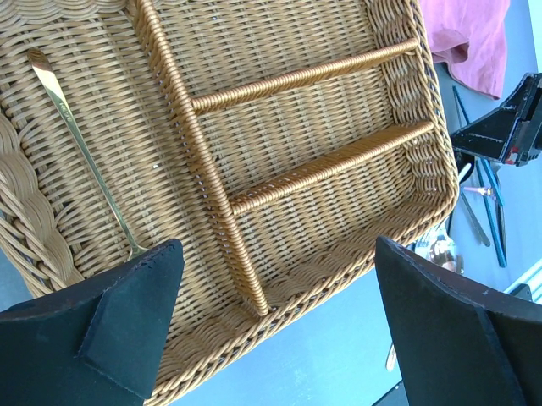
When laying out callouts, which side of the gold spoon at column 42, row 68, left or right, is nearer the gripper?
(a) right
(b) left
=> a
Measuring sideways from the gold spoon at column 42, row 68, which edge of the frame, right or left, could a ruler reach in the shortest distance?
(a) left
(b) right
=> a
